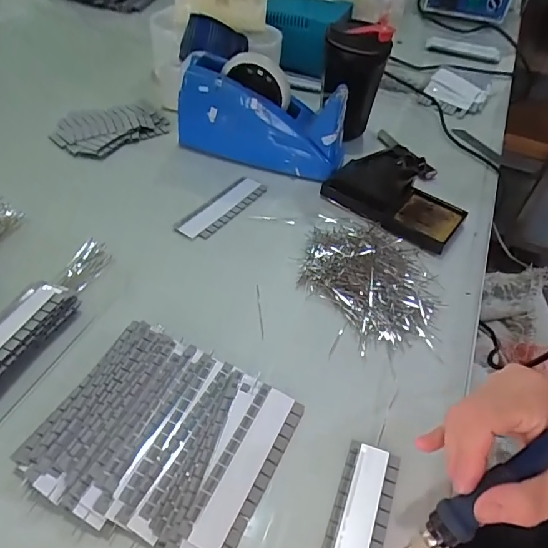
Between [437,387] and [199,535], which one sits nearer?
[199,535]

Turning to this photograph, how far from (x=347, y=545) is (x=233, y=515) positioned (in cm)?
8.0

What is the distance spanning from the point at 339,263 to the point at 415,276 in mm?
83

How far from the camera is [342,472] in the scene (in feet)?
1.155

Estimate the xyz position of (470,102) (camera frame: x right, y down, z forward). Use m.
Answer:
(0.337, -0.293, 0.802)

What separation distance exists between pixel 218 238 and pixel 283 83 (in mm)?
201

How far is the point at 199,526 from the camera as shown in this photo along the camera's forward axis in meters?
0.312

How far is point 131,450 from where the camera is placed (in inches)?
13.30

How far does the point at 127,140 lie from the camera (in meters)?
0.606

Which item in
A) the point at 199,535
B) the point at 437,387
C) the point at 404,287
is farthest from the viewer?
the point at 404,287

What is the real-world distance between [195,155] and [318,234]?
0.206 metres

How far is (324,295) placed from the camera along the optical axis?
0.465 metres

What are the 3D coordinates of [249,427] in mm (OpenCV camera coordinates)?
(-19, 119, 363)

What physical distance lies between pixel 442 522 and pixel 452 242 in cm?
33.5

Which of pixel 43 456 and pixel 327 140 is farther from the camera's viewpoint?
pixel 327 140

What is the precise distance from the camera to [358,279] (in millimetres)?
478

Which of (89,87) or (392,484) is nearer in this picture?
(392,484)

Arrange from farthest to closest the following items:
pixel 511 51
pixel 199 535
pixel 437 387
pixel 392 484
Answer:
pixel 511 51 → pixel 437 387 → pixel 392 484 → pixel 199 535

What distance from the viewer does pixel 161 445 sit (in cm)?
34.4

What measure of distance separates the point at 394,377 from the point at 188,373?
17.8 cm

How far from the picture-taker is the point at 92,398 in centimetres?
35.6

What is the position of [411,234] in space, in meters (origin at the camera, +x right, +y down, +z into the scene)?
(0.154, -0.044, 0.527)

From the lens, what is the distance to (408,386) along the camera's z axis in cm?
40.8
